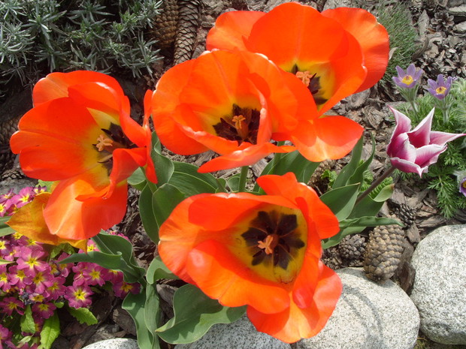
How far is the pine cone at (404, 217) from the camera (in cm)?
63.5
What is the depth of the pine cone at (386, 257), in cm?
58.2
